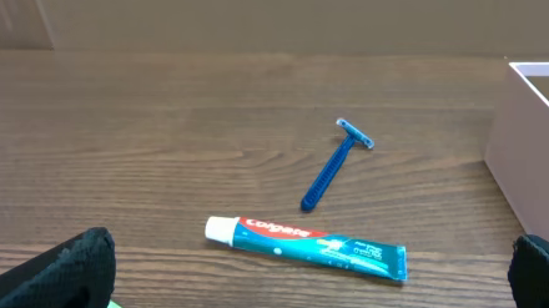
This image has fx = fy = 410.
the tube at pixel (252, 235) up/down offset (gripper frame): 136 millimetres down
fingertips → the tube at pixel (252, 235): 204 millimetres
